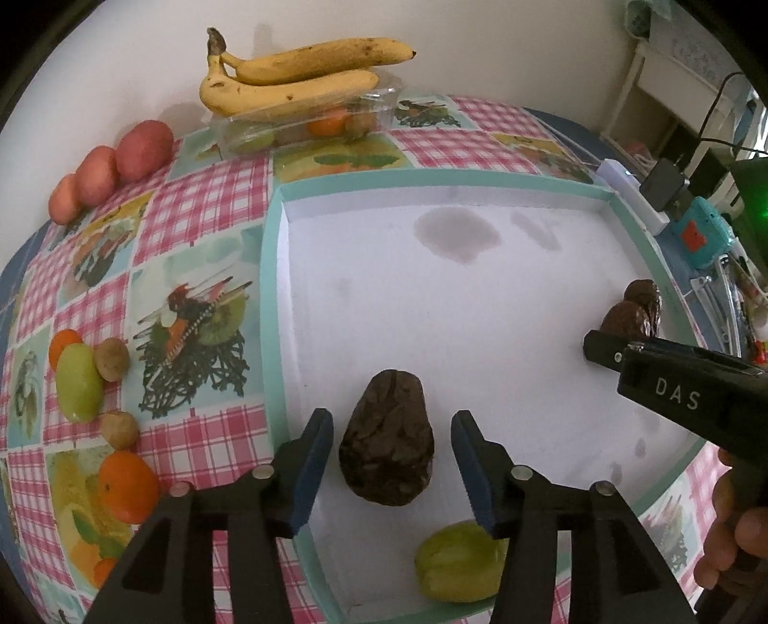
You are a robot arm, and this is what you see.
Operator: open gripper how much for the dark wrinkled avocado at 388,445 in cm?
Robot: around 3.4 cm
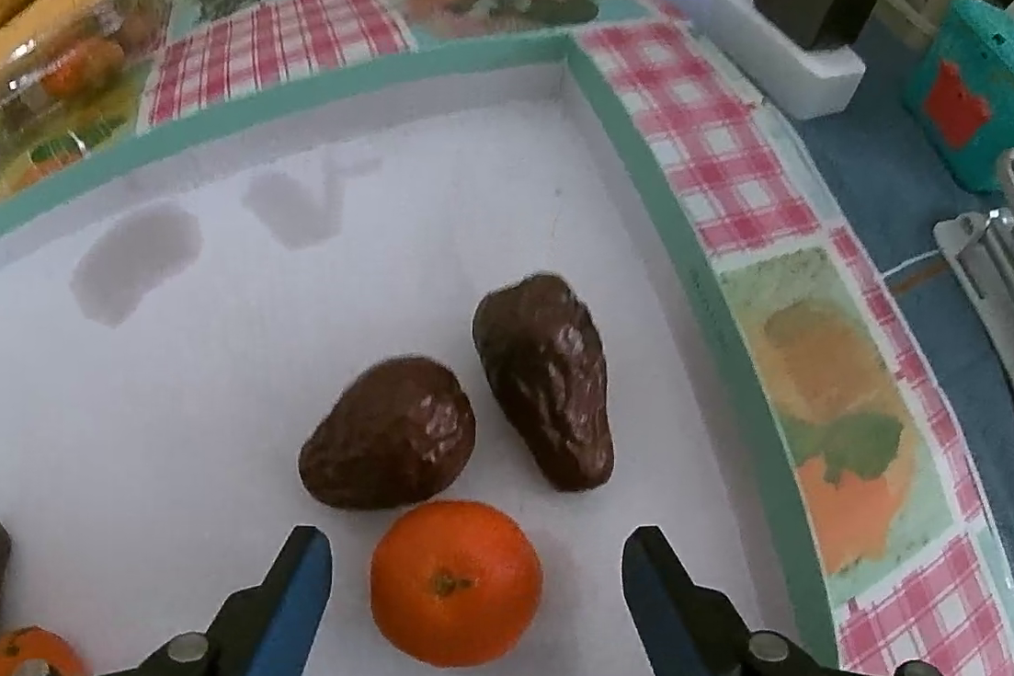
Operator: open gripper how much for the orange at 452,575 in cm?
Robot: around 3.8 cm
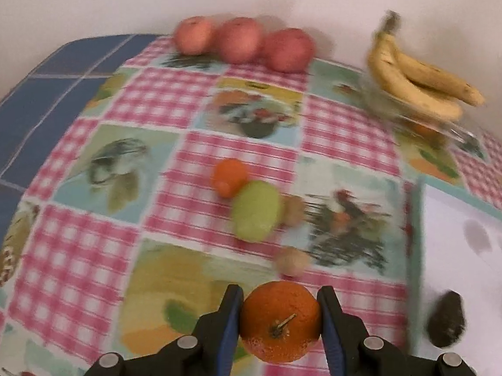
Operator: open gripper how much for the green fruit at 256,207 in cm?
Robot: around 4.0 cm
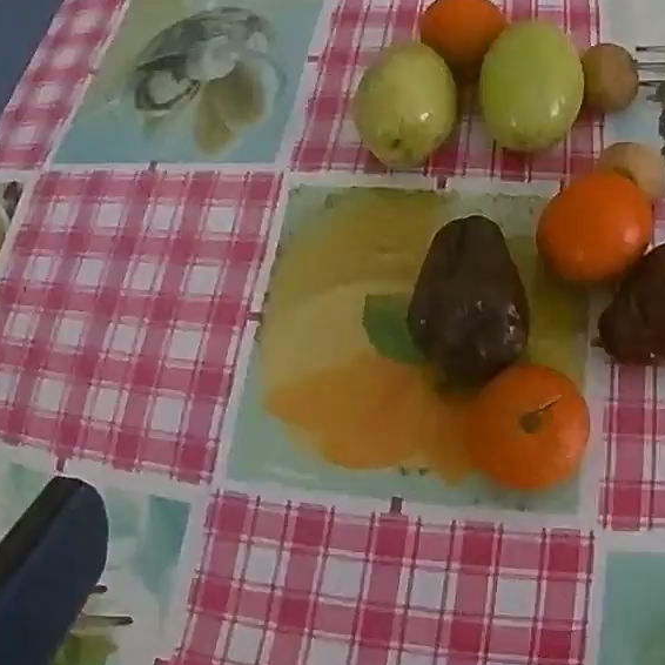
Operator: open gripper how much for the wrinkled dark avocado at 469,313 in cm?
Robot: around 3.7 cm
